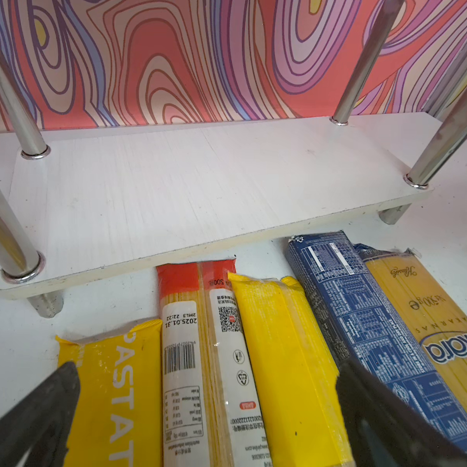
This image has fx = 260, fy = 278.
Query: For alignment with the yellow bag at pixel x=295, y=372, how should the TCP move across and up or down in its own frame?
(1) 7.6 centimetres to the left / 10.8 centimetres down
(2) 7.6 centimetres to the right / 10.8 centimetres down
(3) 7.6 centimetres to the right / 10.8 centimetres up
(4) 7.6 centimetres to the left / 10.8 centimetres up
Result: (2) 7.6 centimetres to the right / 10.8 centimetres down
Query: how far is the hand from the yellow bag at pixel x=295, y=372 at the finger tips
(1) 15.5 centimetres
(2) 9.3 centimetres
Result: (1) 15.5 centimetres
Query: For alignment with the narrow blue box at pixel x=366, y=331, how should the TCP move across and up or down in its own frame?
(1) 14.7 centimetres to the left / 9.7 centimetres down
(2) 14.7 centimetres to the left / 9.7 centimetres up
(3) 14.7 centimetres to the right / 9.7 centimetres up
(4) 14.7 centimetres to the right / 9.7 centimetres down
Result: (4) 14.7 centimetres to the right / 9.7 centimetres down
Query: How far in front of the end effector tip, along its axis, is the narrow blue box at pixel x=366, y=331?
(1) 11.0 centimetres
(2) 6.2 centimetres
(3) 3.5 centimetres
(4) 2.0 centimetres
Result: (1) 11.0 centimetres
